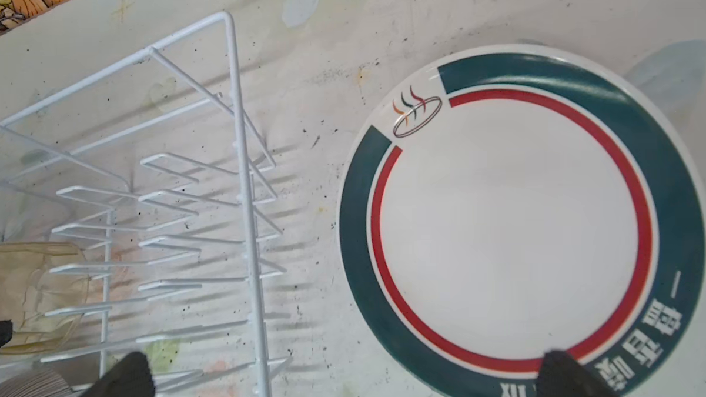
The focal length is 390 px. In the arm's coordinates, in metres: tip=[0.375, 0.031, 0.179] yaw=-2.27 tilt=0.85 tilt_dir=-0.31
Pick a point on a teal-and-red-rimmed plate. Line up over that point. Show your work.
Teal-and-red-rimmed plate: at (526, 236)
Spot straight below the gripper: (441, 318)
Gap right in the image ~ 0.050 m
Gap up in the image ~ 0.040 m
Image right, in the arm's axes = (cos(yaw), sin(yaw)) = (cos(-2.27), sin(-2.27)) = (-0.644, -0.765)
Image up, in the arm's axes = (-sin(yaw), cos(yaw)) = (0.765, -0.644)
Move = gap right * image right + gap up * image up = 0.050 * (-0.644, -0.765) + 0.040 * (0.765, -0.644) = (-0.002, -0.064) m
Target = tip + move = (0.375, 0.031) + (-0.002, -0.064) = (0.373, -0.033) m
Distance to move = sqrt((-0.002)**2 + (-0.064)**2) = 0.064 m
Lined up before moving (within 0.02 m)? 0.064 >= 0.02, so no
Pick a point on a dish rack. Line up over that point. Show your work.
Dish rack: at (122, 167)
Spot straight below the gripper: (441, 318)
Gap right in the image ~ -0.302 m
Gap up in the image ~ 0.118 m
Image right, in the arm's axes = (cos(yaw), sin(yaw)) = (cos(-2.27), sin(-2.27)) = (-0.644, -0.765)
Image up, in the arm's axes = (-sin(yaw), cos(yaw)) = (0.765, -0.644)
Move = gap right * image right + gap up * image up = -0.302 * (-0.644, -0.765) + 0.118 * (0.765, -0.644) = (0.285, 0.155) m
Target = tip + move = (0.375, 0.031) + (0.285, 0.155) = (0.660, 0.186) m
Distance to move = sqrt(0.285**2 + 0.155**2) = 0.324 m
Lined up before moving (within 0.02 m)? 0.324 >= 0.02, so no
